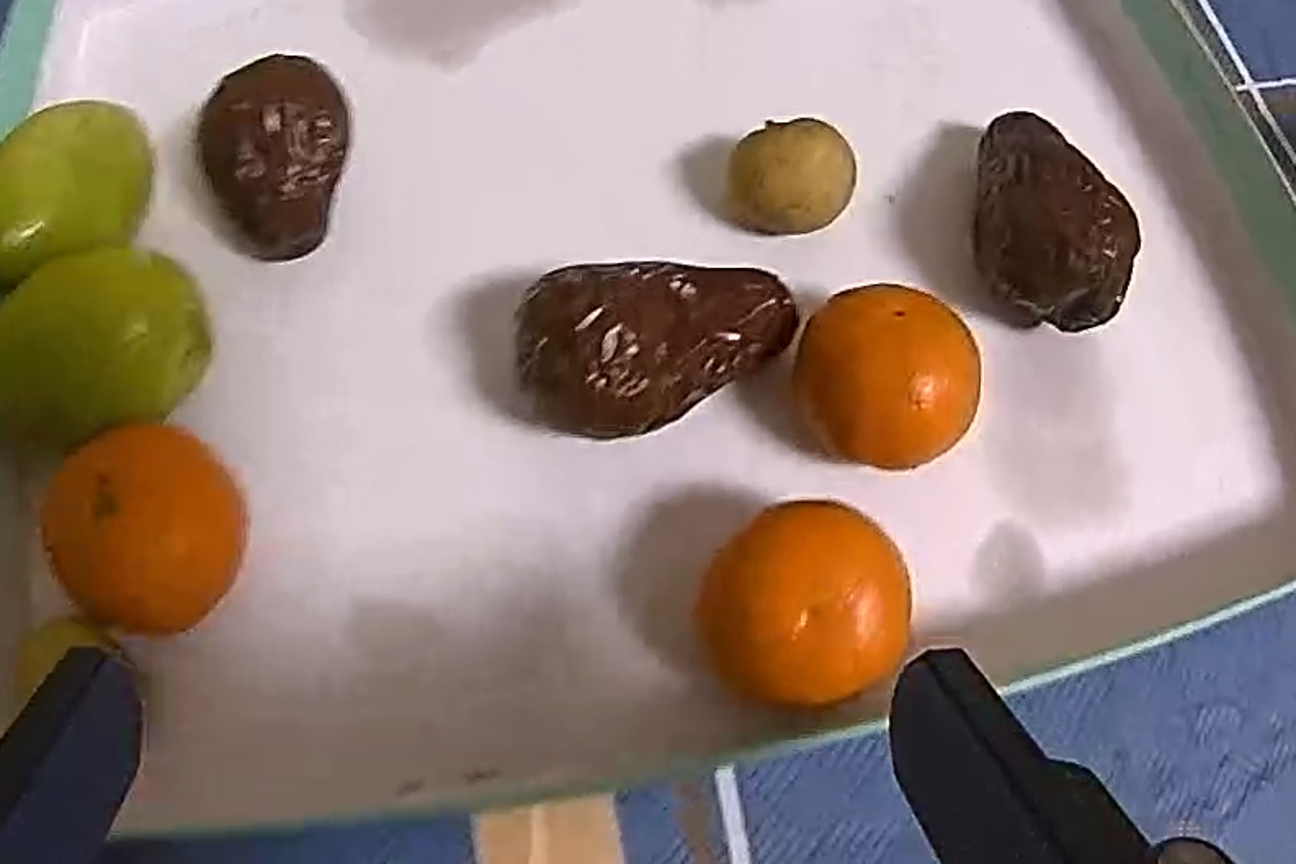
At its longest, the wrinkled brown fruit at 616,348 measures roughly five centimetres.
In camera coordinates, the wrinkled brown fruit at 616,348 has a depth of seventeen centimetres.
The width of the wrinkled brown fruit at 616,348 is three centimetres.
